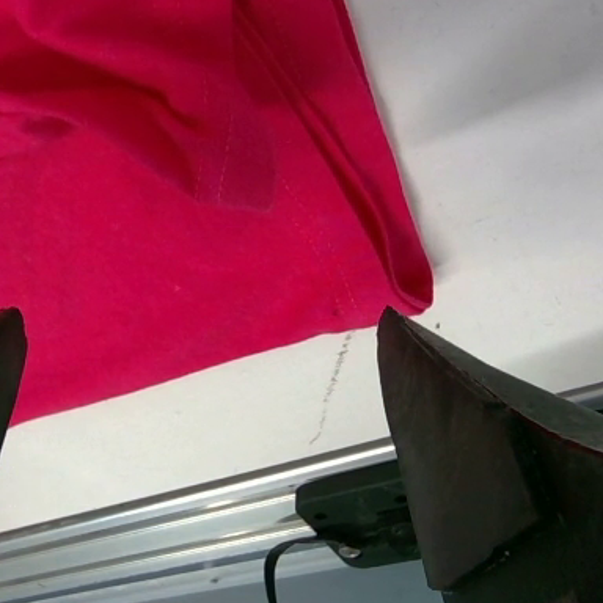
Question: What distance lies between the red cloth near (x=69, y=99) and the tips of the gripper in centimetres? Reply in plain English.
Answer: Approximately 7.5cm.

